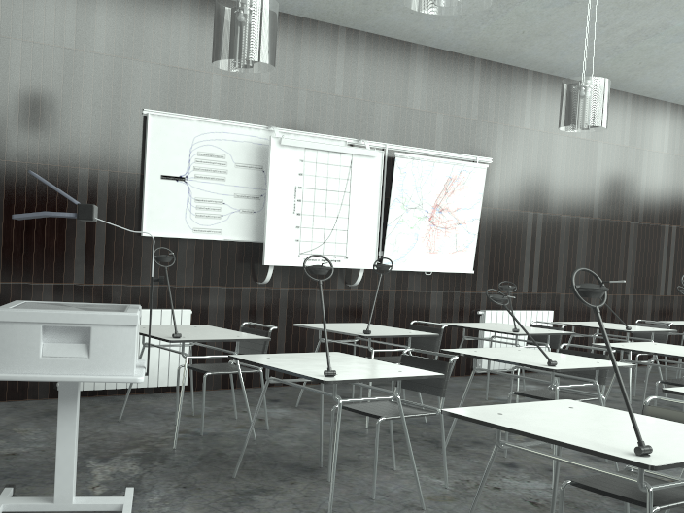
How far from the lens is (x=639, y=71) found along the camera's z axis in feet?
31.9

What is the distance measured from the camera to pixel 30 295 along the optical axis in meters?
6.28

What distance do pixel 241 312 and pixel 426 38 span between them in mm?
3204

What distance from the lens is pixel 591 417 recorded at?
3144 millimetres

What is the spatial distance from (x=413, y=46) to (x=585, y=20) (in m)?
1.65

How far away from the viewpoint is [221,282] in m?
7.20

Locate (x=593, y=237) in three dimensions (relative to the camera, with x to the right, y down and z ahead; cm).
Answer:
(288, -21, 999)

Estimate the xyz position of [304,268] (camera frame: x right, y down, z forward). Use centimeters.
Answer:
(-17, 6, 401)

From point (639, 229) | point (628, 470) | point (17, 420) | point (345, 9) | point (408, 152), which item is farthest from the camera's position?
point (639, 229)

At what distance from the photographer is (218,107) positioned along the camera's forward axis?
715cm

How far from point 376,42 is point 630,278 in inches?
177

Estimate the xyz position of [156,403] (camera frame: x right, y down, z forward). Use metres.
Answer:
(-1.41, 1.12, 6.47)

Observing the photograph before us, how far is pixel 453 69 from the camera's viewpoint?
8673 millimetres

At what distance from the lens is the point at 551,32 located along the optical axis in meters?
8.53

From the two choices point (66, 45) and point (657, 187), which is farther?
point (657, 187)

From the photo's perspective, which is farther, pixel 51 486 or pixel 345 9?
pixel 345 9

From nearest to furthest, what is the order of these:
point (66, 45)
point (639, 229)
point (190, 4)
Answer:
point (66, 45)
point (190, 4)
point (639, 229)

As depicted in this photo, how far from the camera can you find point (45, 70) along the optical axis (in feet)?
20.7

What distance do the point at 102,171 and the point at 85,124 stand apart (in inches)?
14.5

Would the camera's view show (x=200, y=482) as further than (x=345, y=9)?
No

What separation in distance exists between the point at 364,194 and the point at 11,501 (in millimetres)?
4764

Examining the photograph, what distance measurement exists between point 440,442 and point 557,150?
4921 millimetres

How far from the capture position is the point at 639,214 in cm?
1048
